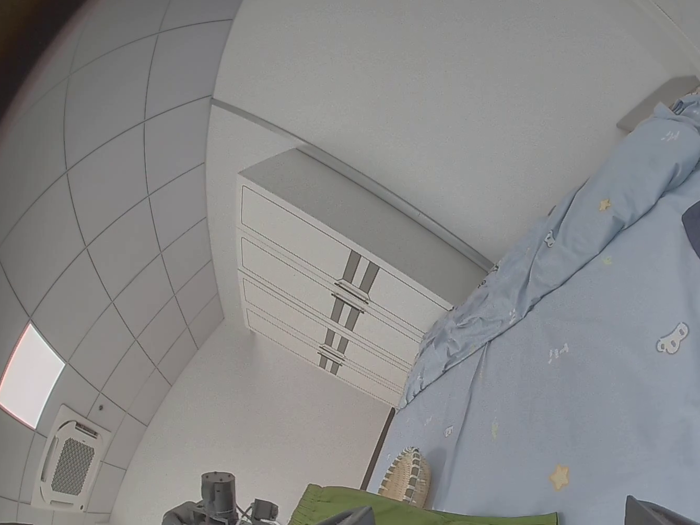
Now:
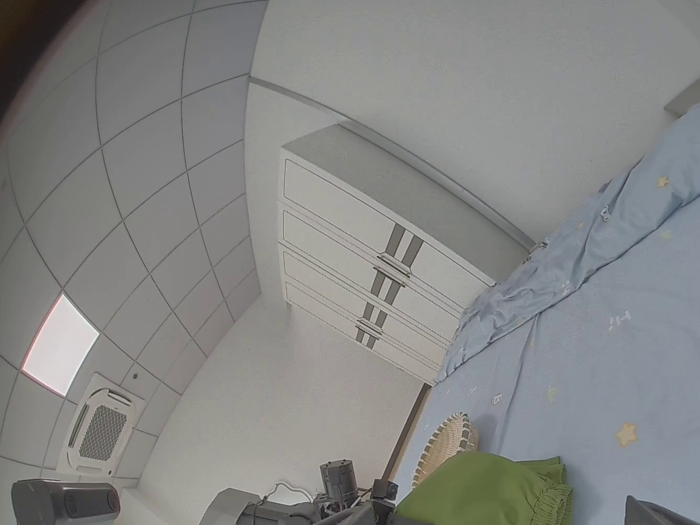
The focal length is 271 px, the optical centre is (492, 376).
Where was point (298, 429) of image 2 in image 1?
[265, 458]
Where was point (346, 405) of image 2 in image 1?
[313, 432]
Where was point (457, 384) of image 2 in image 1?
[415, 413]
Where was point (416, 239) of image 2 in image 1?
[372, 265]
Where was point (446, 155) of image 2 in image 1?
[403, 179]
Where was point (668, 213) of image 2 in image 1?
[610, 237]
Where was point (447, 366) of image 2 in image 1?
[407, 394]
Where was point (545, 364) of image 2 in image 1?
[491, 397]
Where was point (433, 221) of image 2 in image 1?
[389, 247]
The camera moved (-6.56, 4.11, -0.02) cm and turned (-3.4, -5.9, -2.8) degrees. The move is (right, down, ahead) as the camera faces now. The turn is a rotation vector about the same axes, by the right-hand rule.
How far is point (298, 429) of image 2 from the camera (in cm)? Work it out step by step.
Same point in image 1: (265, 458)
Lens distortion: too large to triangulate
Depth ≈ 294.5 cm
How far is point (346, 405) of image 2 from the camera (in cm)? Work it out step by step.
Same point in image 1: (313, 432)
Lens distortion: too large to triangulate
Depth ≈ 324.0 cm
